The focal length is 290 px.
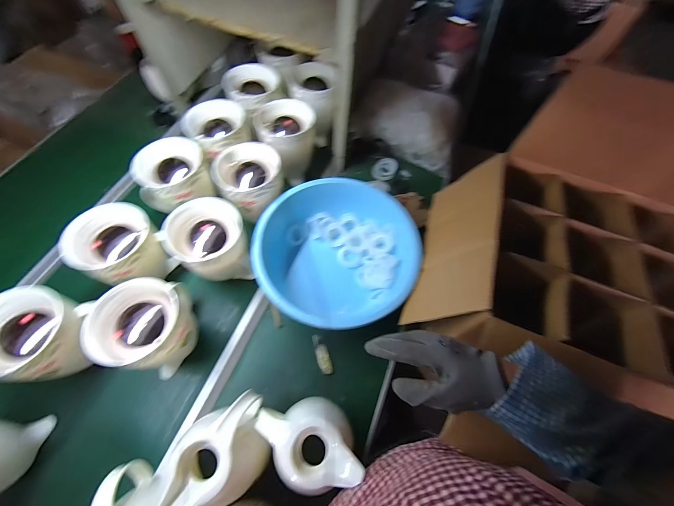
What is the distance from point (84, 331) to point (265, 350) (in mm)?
334

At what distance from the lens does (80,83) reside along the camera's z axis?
1348 millimetres

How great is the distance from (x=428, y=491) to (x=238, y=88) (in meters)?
0.973

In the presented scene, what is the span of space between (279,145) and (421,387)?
0.662 metres

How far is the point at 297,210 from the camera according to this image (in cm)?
75.8

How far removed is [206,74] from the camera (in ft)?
3.334

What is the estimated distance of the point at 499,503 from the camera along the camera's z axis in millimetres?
240

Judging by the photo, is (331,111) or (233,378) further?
(331,111)

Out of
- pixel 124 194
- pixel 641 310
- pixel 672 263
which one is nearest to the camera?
pixel 641 310

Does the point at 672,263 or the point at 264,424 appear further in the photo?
the point at 672,263

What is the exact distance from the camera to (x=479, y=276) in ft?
1.552

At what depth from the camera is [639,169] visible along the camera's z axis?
0.575 meters

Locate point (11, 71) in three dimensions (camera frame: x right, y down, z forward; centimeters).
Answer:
(-139.6, -77.9, 123.4)

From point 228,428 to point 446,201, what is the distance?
2.183 feet

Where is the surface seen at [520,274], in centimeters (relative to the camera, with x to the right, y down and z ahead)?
(32.6, 3.8, 51.2)

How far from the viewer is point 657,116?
1.550 feet

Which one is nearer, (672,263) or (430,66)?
(672,263)

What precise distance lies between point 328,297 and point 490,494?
53.9 cm

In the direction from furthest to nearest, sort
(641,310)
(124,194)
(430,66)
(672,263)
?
1. (430,66)
2. (124,194)
3. (672,263)
4. (641,310)

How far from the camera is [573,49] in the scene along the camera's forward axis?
144.6 cm

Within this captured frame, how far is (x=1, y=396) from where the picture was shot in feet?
1.801

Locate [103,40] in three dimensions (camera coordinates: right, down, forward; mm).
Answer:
(-1062, -967, 1309)

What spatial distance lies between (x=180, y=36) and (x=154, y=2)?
0.304ft
